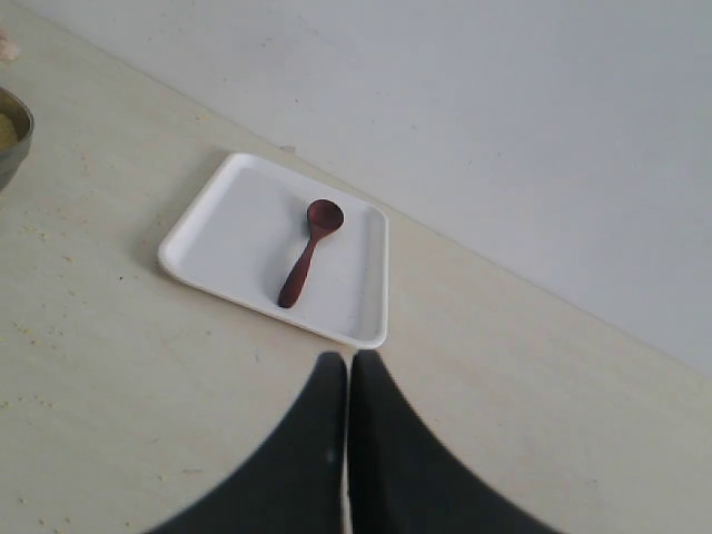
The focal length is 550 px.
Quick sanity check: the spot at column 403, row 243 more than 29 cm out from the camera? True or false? True.
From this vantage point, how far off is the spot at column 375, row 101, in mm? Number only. 647
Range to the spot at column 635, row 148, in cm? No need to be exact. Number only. 58
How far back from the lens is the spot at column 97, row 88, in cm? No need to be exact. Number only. 63
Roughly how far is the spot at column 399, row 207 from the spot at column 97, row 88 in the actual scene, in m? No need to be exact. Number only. 0.38
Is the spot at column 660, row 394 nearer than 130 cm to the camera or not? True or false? True.
